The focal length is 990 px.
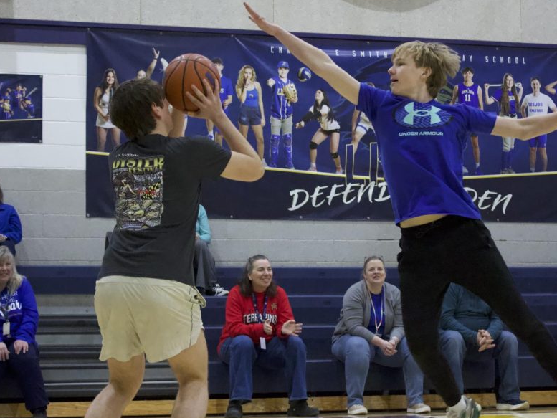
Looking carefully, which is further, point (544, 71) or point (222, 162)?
point (544, 71)

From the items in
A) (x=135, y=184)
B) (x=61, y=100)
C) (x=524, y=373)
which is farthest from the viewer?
(x=61, y=100)

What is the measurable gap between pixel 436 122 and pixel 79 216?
6.38 metres

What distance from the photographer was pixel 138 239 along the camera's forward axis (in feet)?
12.4

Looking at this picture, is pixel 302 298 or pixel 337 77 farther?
pixel 302 298

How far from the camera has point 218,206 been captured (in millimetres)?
10289

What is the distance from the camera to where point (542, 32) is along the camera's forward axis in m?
11.0

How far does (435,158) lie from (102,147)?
21.0 feet

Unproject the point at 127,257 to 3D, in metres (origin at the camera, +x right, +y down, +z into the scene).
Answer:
(-0.57, 0.18, 3.76)

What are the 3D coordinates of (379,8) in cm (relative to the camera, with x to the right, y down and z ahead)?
(111, -220, 1080)

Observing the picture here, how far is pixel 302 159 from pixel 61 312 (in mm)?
2968

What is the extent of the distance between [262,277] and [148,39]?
329 cm

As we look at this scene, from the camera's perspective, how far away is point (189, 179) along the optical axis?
150 inches

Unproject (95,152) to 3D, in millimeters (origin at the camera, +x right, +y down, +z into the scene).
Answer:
(-1838, -569, 10072)

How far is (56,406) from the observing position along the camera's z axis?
26.4 feet

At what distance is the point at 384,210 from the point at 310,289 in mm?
1330

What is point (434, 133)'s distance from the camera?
13.9 feet

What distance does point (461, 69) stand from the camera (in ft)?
34.9

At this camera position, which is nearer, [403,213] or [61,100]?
[403,213]

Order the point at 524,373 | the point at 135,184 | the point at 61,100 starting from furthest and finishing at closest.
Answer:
the point at 61,100
the point at 524,373
the point at 135,184

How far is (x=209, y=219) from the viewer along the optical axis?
33.7 ft

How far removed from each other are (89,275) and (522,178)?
4805mm

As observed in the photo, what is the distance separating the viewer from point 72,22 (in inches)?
399
